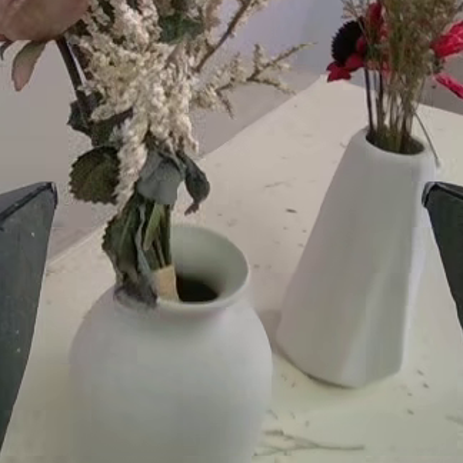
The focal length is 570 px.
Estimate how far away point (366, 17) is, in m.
0.265
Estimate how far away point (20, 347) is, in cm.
8.5
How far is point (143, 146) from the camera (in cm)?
14.8
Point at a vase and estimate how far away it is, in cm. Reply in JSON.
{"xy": [349, 297], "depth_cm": 29.9}
